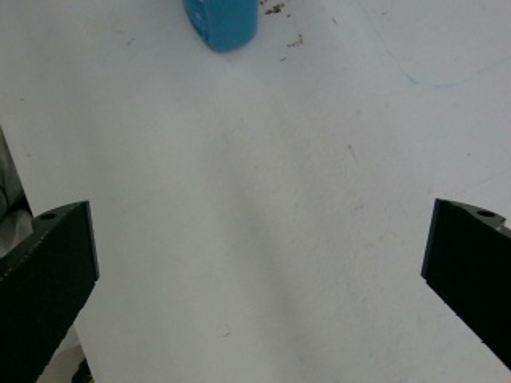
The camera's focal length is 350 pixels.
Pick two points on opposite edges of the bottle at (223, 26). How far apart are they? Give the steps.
Physical size: about 4.9 cm
Endpoints: (192, 26), (256, 26)
Size in pixels = 256 - 192 = 64 px
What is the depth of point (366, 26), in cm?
27.0
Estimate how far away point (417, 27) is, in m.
0.267
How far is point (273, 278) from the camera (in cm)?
24.8
